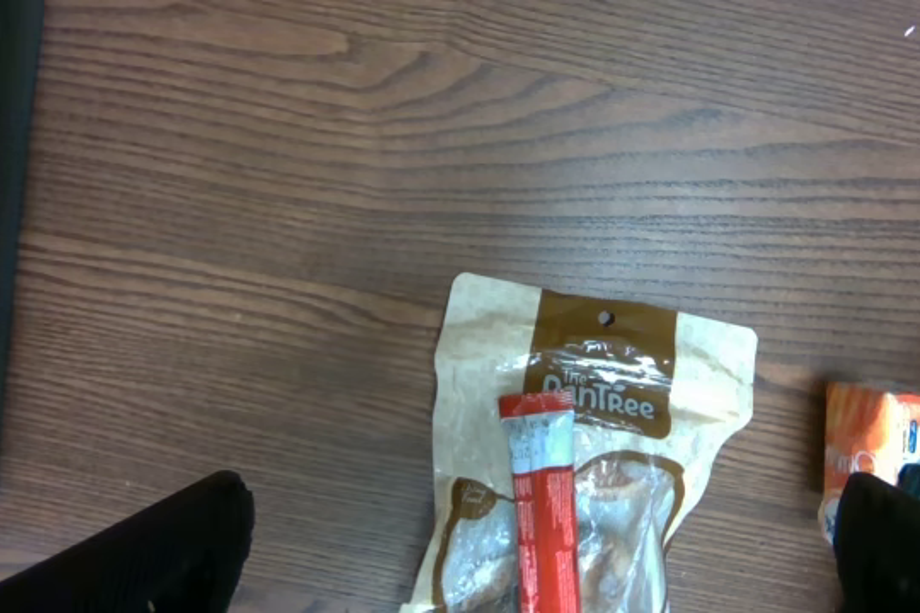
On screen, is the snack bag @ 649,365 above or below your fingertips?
In the photo, the snack bag @ 649,365 is above the fingertips.
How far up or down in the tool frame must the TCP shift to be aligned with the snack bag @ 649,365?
Move the gripper 2.7 inches down.
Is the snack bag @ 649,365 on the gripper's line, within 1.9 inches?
No
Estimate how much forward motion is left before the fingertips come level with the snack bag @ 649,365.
6.1 inches ahead.
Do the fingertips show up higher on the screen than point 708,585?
Yes.
